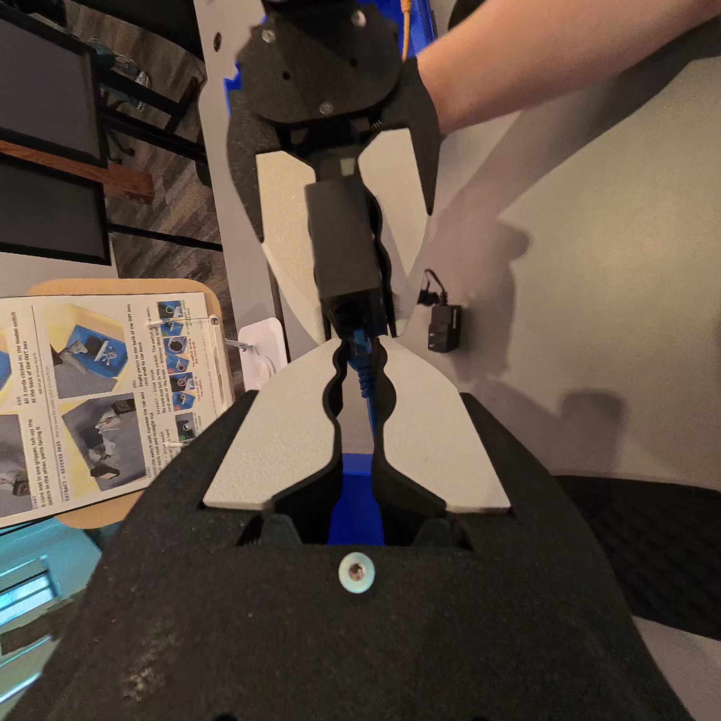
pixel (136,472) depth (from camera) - 17 in
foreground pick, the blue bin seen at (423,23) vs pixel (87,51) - the blue bin seen at (423,23)
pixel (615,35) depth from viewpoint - 8 in
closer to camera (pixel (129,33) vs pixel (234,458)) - pixel (234,458)
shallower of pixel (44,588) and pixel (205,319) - pixel (205,319)
